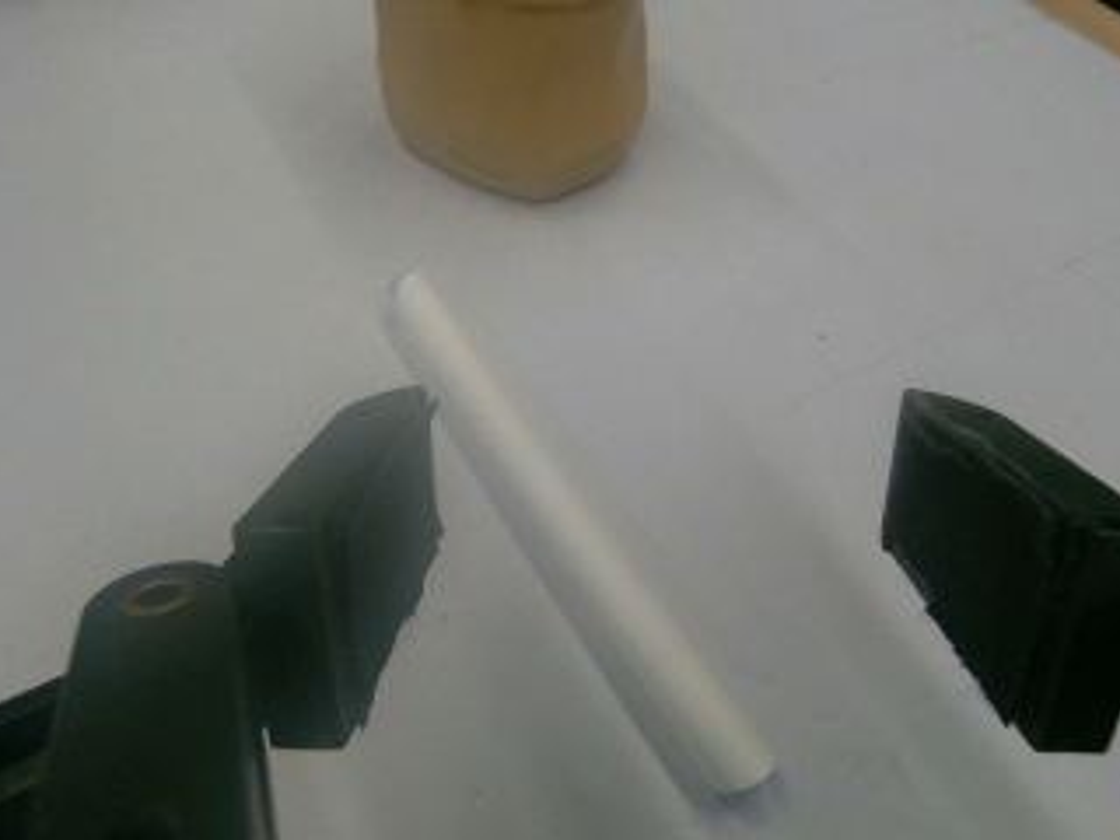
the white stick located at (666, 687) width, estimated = 0.017 metres.
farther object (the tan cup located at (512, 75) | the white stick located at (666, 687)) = The tan cup.
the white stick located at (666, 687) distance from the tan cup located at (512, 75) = 0.159 metres.
